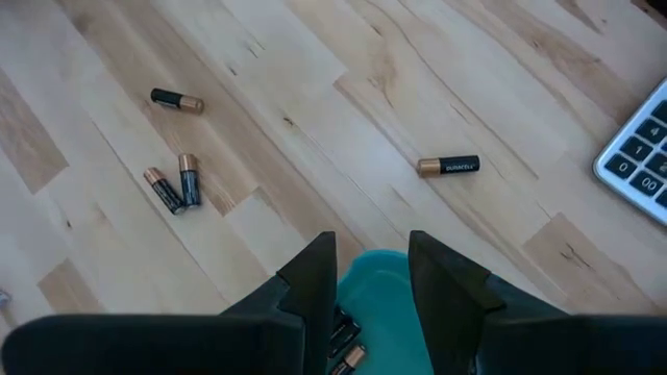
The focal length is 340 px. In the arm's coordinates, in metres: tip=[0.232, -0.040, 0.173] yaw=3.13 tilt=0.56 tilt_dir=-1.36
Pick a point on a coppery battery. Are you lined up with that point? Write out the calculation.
Coppery battery: pixel (172, 99)
Where the gripper would land: (379, 251)
Offset right in the image ≈ -0.191 m
Offset up in the image ≈ 0.140 m
Image right, in the arm's axes = (cos(yaw), sin(yaw)) = (cos(3.13), sin(3.13)) = (-1.000, 0.012)
Image up, in the arm's axes = (-sin(yaw), cos(yaw)) = (-0.012, -1.000)
Move = offset right * image right + offset up * image up = -0.191 * (-1.000, 0.012) + 0.140 * (-0.012, -1.000) = (0.189, -0.142) m
Goal = tip + move = (0.232, -0.040) + (0.189, -0.142) = (0.421, -0.182) m
Distance to move = sqrt(0.189^2 + (-0.142)^2) = 0.236 m
Lined up (within 0.02 m)? 0.236 >= 0.02, so no
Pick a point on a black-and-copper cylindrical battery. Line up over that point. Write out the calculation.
Black-and-copper cylindrical battery: pixel (153, 176)
Where the gripper would land: (379, 251)
Offset right in the image ≈ -0.205 m
Offset up in the image ≈ 0.067 m
Image right, in the arm's axes = (cos(yaw), sin(yaw)) = (cos(3.13), sin(3.13)) = (-1.000, 0.012)
Image up, in the arm's axes = (-sin(yaw), cos(yaw)) = (-0.012, -1.000)
Move = offset right * image right + offset up * image up = -0.205 * (-1.000, 0.012) + 0.067 * (-0.012, -1.000) = (0.204, -0.069) m
Goal = tip + move = (0.232, -0.040) + (0.204, -0.069) = (0.436, -0.109) m
Distance to move = sqrt(0.204^2 + (-0.069)^2) = 0.215 m
Lined up before moving (within 0.02 m)? 0.215 >= 0.02, so no
